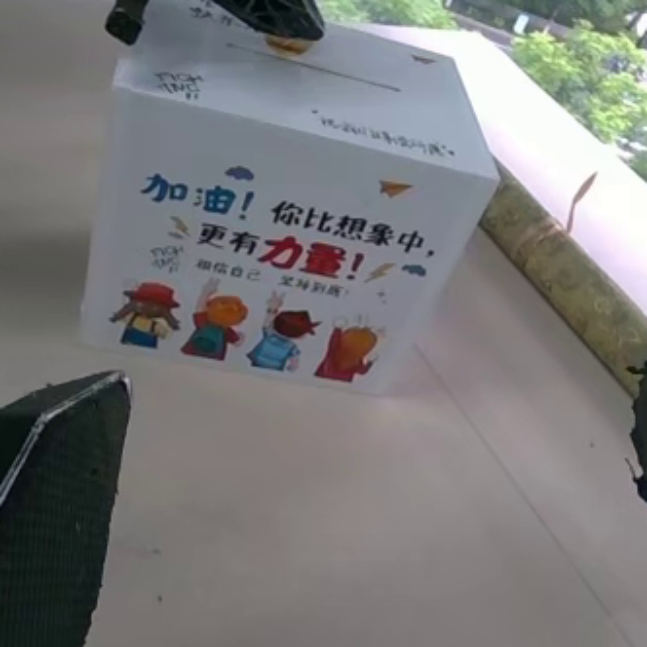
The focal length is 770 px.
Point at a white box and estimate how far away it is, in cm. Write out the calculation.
Position in the image: (293, 201)
Edges: (105, 158), (473, 225)
Apparent span = sqrt((473 - 105)^2 + (225 - 158)^2) = 374 px
True span ≈ 17.1 cm
Distance = focal length * true span / apparent span = 770 * 17.1 / 374 = 35.2 cm
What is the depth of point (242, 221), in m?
0.36
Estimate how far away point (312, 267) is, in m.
0.38
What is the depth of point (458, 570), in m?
0.35
